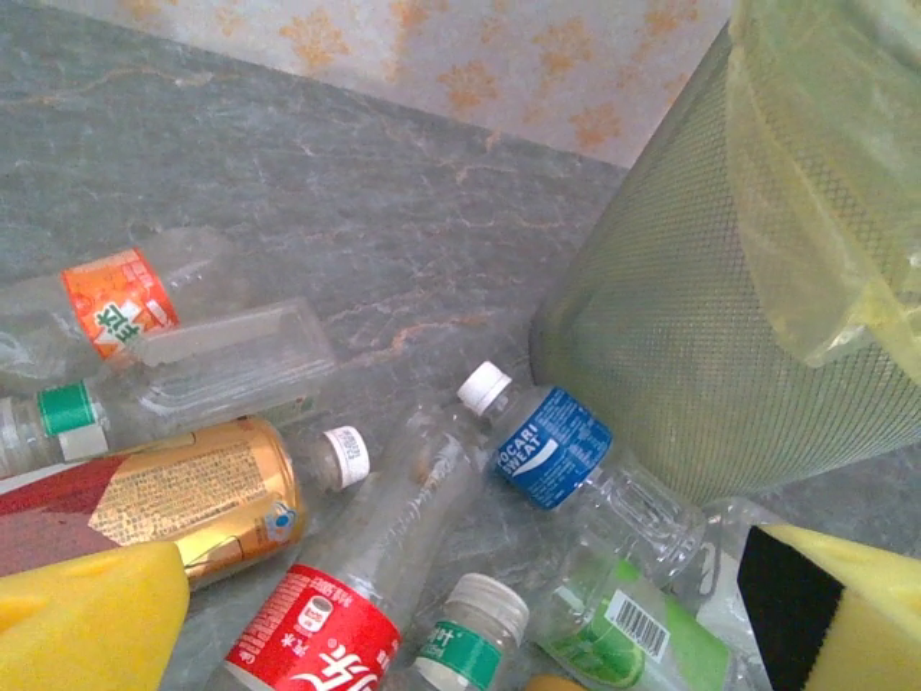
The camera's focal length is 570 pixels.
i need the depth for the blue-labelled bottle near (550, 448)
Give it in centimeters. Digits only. 31.7
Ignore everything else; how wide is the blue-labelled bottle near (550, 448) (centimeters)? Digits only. 5.8
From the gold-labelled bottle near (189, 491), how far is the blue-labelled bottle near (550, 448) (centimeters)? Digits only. 18.4
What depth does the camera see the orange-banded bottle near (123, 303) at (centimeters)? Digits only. 28.2
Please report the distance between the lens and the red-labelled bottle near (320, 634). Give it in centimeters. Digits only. 22.6
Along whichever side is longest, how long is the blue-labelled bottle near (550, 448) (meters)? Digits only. 0.160
